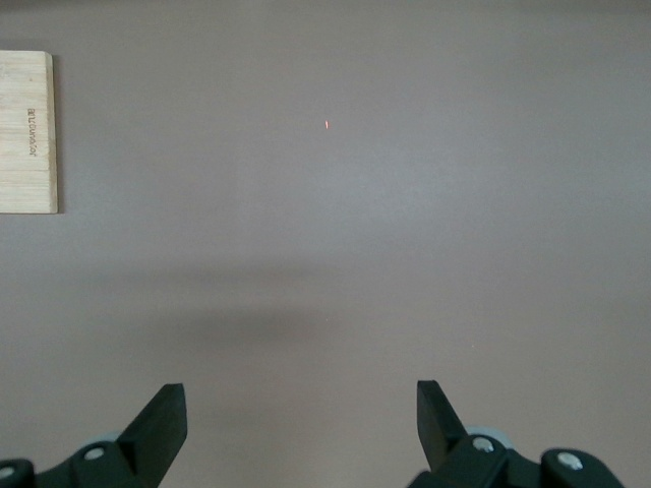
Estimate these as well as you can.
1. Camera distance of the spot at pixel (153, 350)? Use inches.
Approximately 24.7 in
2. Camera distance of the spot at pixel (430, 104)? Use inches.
Approximately 23.4 in
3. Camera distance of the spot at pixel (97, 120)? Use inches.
Approximately 23.5 in
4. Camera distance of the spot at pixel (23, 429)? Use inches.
Approximately 25.1 in
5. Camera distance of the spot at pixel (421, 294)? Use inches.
Approximately 24.4 in
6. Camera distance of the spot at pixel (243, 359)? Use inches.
Approximately 24.7 in
